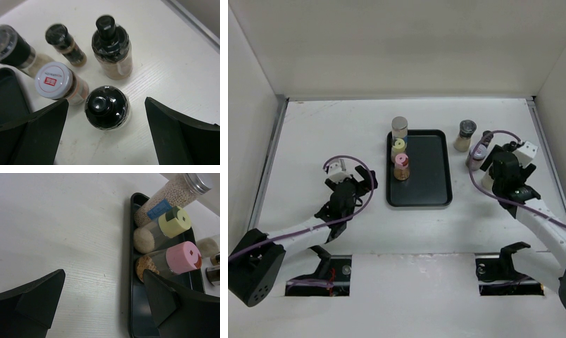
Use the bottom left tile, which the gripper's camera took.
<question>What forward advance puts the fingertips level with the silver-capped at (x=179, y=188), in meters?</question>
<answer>0.158 meters ahead.</answer>
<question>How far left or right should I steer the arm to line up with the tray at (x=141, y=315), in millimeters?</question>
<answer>Best guess: 71 millimeters to the right.</answer>
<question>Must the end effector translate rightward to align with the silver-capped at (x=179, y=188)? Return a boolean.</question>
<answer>true</answer>
